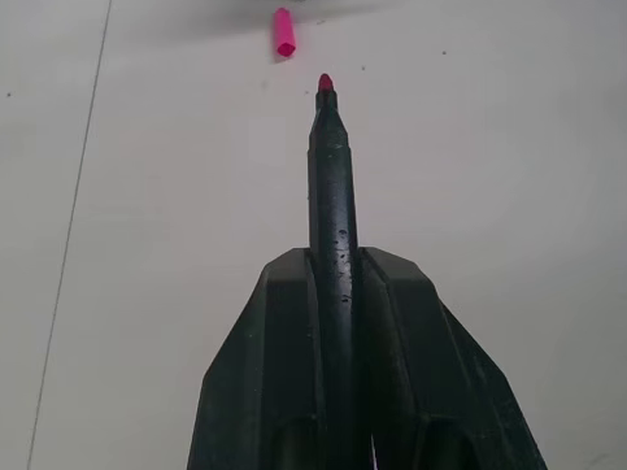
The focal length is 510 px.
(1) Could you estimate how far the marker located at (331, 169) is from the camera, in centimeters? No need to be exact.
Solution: Around 10 centimeters.
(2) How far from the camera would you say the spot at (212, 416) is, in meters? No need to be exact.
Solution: 0.06 meters, roughly.
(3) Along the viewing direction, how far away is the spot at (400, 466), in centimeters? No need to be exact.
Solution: I'd estimate 7 centimeters.
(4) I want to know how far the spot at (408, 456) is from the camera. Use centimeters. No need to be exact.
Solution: About 6 centimeters.
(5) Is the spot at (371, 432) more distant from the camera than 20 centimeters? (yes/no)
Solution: No.
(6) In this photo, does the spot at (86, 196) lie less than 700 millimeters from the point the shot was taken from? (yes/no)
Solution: Yes.
